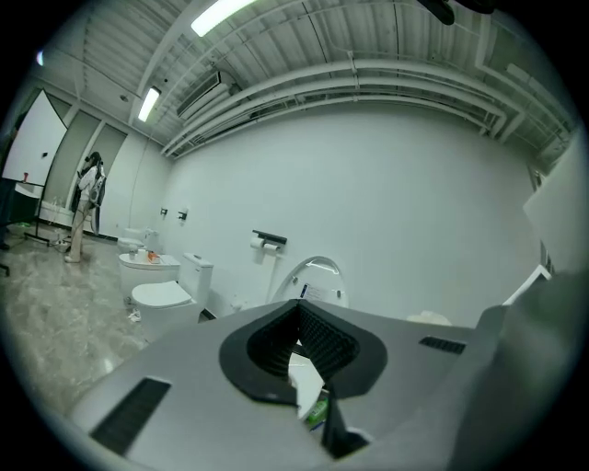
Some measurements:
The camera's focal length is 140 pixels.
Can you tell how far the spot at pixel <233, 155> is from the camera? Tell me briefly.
Measured from the camera, the spot at pixel <233, 155> is 165.4 cm away.

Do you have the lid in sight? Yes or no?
yes

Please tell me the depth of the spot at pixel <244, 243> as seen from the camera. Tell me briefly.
Measured from the camera, the spot at pixel <244, 243> is 123.5 cm away.

